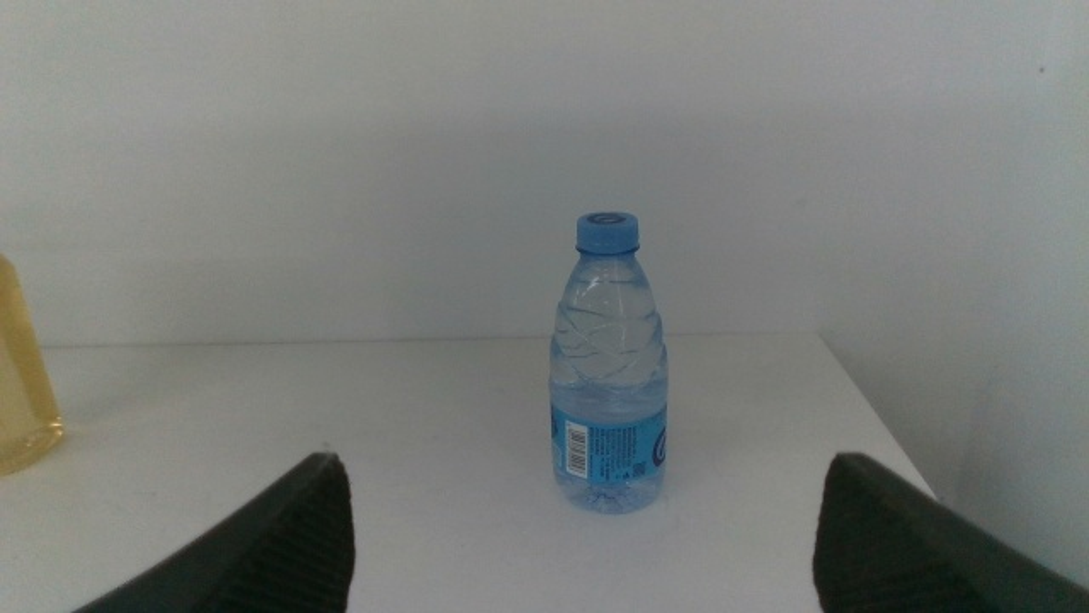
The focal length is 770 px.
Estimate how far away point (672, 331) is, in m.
0.637
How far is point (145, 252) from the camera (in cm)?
62.2
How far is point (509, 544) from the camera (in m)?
0.402
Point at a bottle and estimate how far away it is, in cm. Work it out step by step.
Location: (610, 365)
Edge pixels: (608, 213), (608, 513)
Apparent span = 513 - 213 = 300 px
True span ≈ 16.2 cm
Distance = focal length · true span / apparent span = 770 · 16.2 / 300 = 41.6 cm
